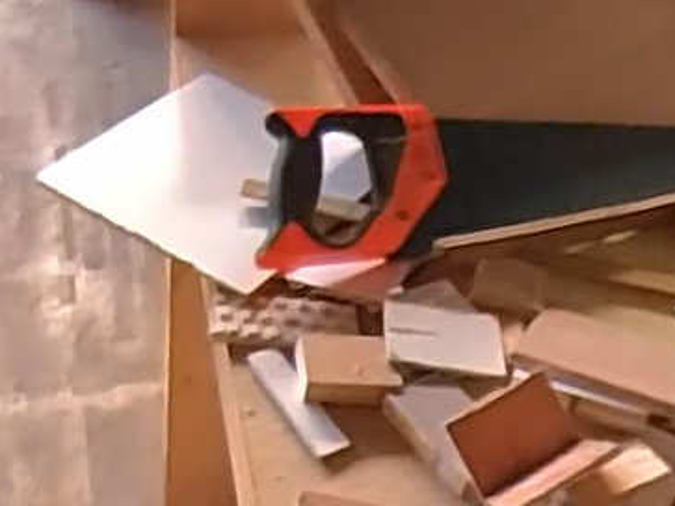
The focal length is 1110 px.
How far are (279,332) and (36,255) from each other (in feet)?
4.59

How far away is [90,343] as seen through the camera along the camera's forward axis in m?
1.94

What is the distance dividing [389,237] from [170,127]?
21.4 centimetres

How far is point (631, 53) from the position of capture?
3.178 feet

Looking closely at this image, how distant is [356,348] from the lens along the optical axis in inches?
28.05

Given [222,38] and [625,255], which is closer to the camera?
[625,255]

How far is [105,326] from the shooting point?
1953mm

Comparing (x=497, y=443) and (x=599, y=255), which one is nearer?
(x=497, y=443)

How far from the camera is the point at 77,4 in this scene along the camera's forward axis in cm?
263.2

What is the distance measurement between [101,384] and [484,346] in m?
1.27

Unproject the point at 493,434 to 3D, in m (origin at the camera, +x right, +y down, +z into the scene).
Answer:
(0.090, 0.105, 0.653)

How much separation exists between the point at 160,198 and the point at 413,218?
0.607 ft

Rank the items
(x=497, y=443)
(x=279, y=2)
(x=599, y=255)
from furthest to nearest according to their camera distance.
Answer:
(x=279, y=2)
(x=599, y=255)
(x=497, y=443)

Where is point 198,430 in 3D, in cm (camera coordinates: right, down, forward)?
(-16.4, 20.7, 129.0)

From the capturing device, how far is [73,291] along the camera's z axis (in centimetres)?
198.5

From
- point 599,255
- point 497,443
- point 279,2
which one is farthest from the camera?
point 279,2

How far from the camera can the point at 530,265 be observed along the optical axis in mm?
791

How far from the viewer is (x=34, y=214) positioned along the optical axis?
2.15 metres

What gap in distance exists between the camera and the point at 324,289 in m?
0.76

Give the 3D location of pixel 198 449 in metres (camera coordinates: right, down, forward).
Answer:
(-0.164, 0.228, 1.286)

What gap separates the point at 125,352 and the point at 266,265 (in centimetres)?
122.9

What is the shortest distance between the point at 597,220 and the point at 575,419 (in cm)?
20.1

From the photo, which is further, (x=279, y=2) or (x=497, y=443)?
(x=279, y=2)
